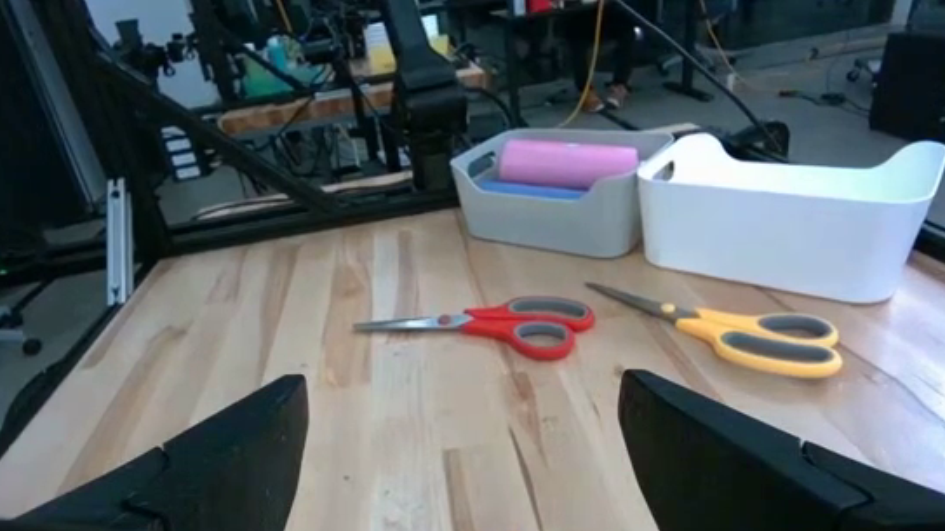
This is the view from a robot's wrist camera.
[request] How far apart sideways are the gripper tips and the white rectangular plastic bin near (x=803, y=230), and in what direction? Roughly is fine.
[reply] 260 millimetres to the right
[request] what sideways move puts the gripper in line with the red scissors near (x=533, y=317)? Roughly is fine.
[reply] 75 millimetres to the right
[request] How far is the red scissors near (x=533, y=317) from where the picture was taken? Roughly is fine.
[reply] 440 millimetres
[request] distance camera the white rectangular plastic bin near (x=803, y=230)
Roughly is fine.
[reply] 398 millimetres
